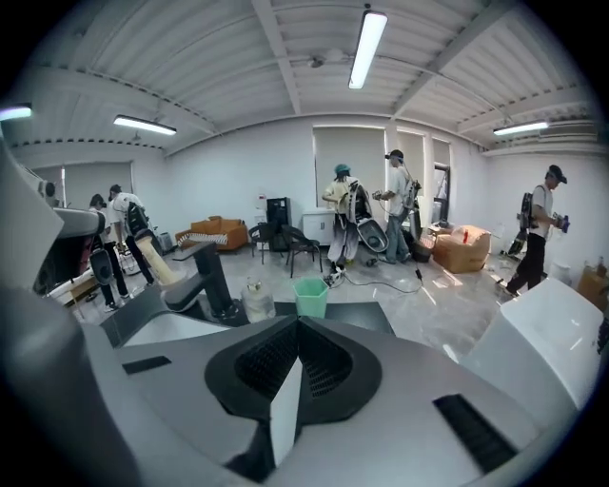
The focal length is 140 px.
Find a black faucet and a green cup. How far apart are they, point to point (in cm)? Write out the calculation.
Black faucet: pixel (215, 277), depth ≈ 29.9 cm
Green cup: pixel (309, 297), depth ≈ 25.8 cm
Difference in the image plane ≈ 21.5 cm
Depth difference = 29.9 - 25.8 = 4.1 cm
Distance = √(difference in the image plane² + depth difference²) = √(21.5² + 4.1²) = 21.9 cm
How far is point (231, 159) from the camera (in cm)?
266.9
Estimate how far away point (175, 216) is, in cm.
319.0
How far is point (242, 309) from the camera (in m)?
0.341
